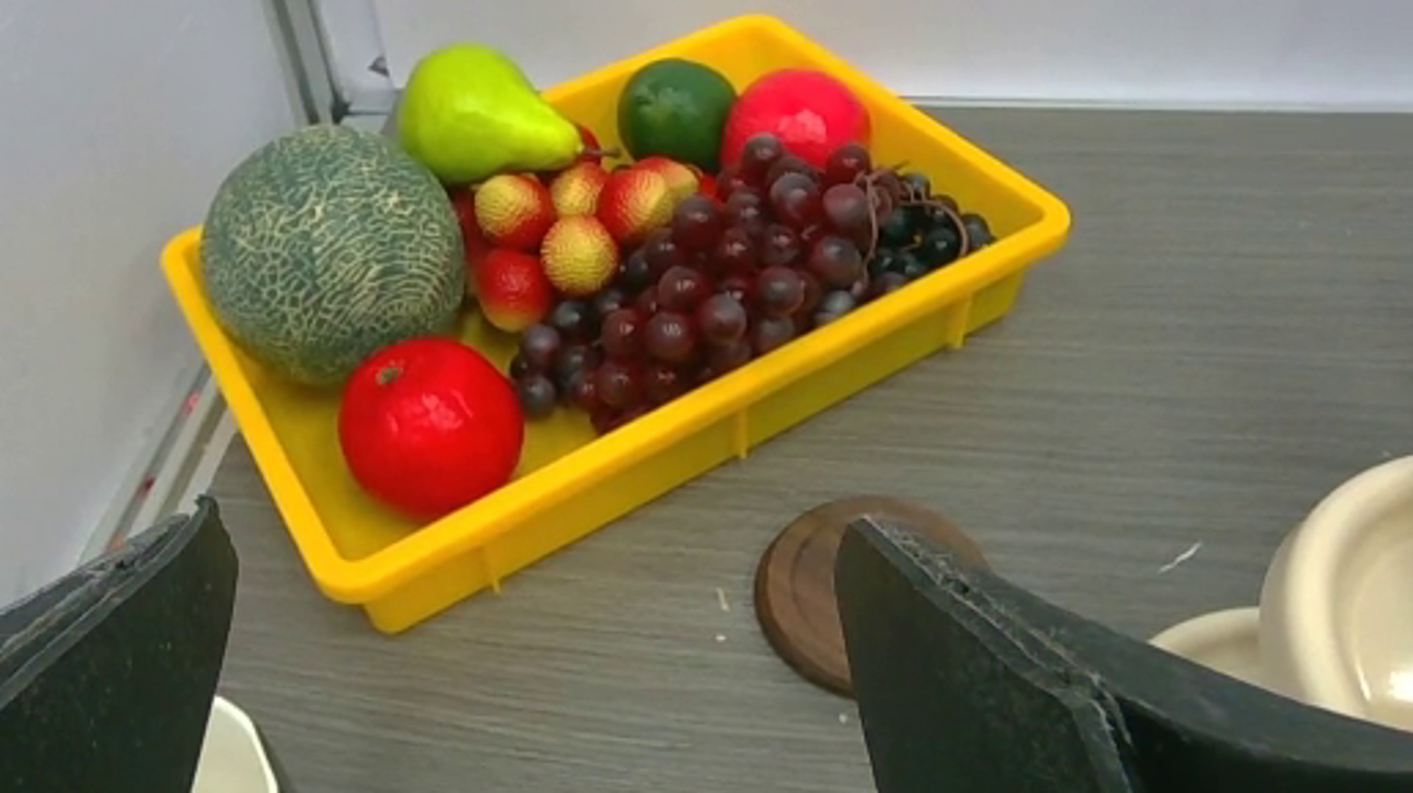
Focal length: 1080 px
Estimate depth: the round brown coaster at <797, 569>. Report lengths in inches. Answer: 16.9 inches
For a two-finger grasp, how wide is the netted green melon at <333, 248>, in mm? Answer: 110 millimeters
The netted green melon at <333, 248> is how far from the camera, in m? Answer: 0.450 meters
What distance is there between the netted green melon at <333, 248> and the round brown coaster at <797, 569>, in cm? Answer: 23.1 centimeters
